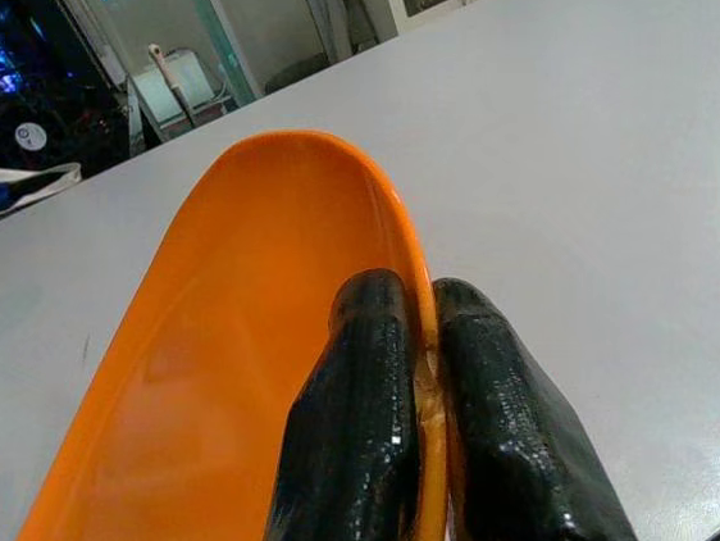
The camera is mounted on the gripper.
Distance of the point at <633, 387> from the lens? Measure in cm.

about 18.7 cm

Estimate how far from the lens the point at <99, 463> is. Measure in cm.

about 21.9 cm

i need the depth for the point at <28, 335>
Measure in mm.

about 390 mm

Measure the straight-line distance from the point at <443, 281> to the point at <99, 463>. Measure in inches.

about 7.5 in

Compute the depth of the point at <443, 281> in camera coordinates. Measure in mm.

about 92 mm

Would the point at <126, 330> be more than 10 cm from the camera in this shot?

yep

